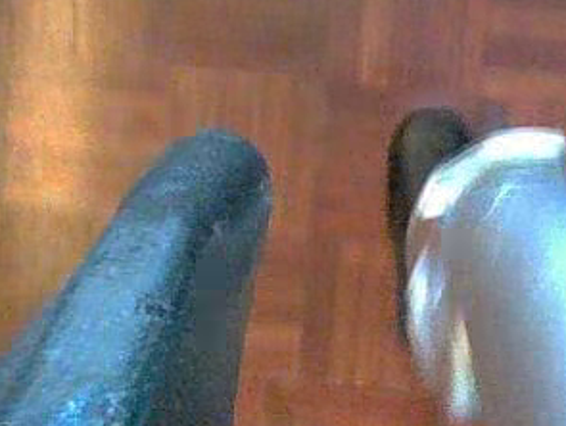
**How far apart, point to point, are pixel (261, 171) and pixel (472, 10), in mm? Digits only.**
551

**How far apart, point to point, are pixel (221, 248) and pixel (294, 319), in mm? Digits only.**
601

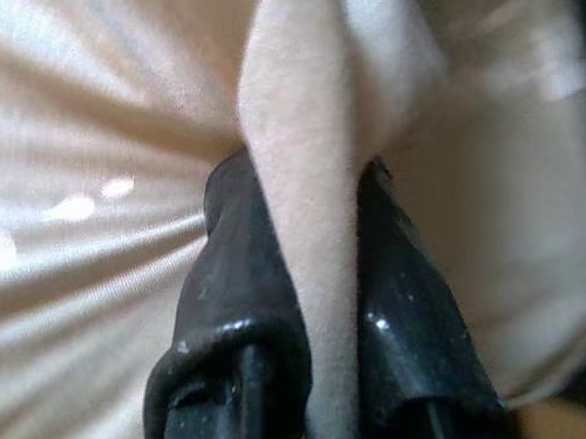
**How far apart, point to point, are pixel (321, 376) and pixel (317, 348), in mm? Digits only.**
4

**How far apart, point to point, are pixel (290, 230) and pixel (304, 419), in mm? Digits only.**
23

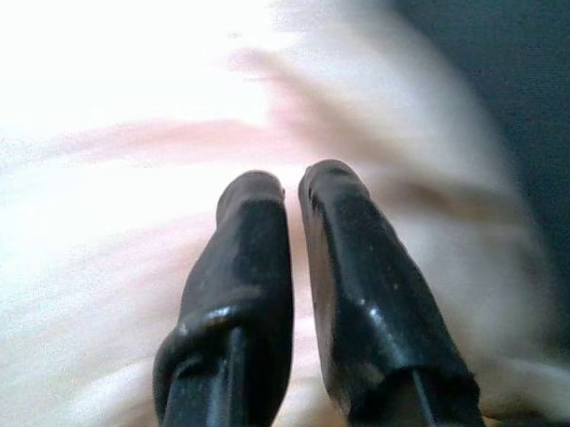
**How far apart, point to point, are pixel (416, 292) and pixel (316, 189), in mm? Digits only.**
31

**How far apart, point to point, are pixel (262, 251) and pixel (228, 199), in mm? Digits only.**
23

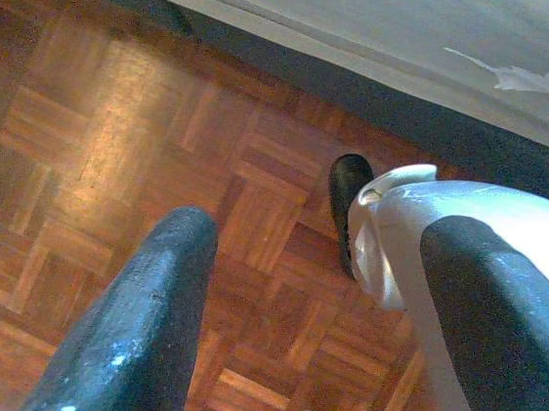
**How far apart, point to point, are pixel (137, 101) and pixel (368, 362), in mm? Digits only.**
585

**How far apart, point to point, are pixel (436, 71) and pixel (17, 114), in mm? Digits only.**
660

